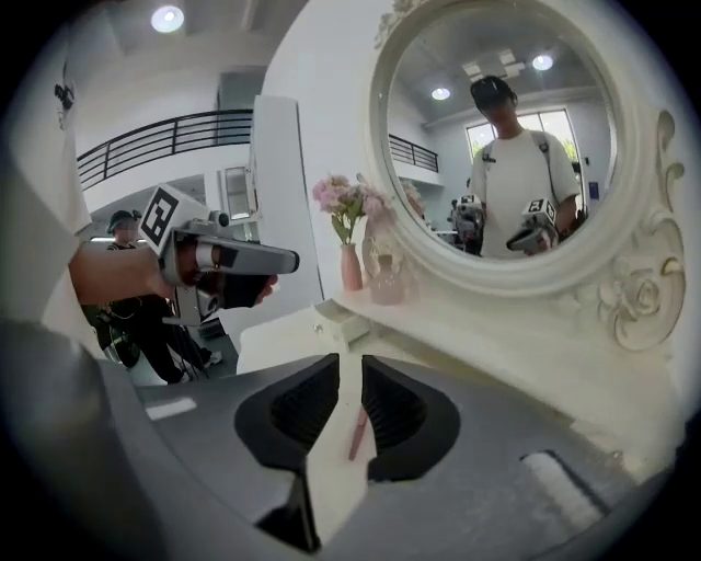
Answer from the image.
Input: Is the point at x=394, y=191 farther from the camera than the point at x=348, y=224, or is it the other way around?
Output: point at x=348, y=224
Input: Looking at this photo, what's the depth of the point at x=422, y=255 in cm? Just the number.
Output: 31.5
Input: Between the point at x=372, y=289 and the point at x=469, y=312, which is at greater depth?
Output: point at x=372, y=289
